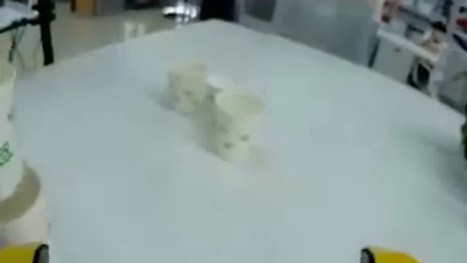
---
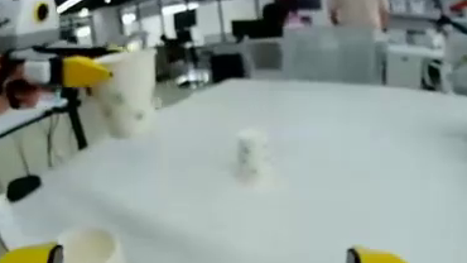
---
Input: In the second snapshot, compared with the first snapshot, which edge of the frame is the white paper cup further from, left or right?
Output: right
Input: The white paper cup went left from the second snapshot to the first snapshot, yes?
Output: no
